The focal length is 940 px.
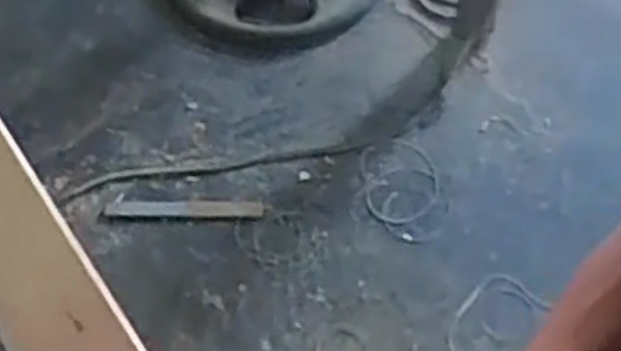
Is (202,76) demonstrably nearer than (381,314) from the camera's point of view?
No

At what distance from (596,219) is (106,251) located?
809 mm

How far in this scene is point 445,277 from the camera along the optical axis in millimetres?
1539

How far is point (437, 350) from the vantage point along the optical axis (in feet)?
4.907

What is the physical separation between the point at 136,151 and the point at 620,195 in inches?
32.58

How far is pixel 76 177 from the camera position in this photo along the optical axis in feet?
5.347

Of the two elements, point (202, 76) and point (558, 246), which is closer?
point (558, 246)

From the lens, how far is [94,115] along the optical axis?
5.540 ft

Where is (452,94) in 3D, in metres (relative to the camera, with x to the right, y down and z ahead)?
(0.251, -0.144, 1.674)

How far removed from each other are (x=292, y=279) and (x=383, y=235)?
17.0 cm

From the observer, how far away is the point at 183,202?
5.280ft

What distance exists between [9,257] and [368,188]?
1.040m

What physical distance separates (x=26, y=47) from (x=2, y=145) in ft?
4.040

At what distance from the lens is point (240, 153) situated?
166.0 centimetres

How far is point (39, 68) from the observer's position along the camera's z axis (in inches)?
68.74

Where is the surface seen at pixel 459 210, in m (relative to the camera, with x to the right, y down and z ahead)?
(0.249, 0.058, 1.606)

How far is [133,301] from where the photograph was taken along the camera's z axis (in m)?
1.494

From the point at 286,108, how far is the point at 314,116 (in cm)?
5.4

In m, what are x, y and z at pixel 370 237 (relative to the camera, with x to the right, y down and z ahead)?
(0.098, 0.101, 1.575)

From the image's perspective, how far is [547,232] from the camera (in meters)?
1.581

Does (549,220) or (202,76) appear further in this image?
(202,76)
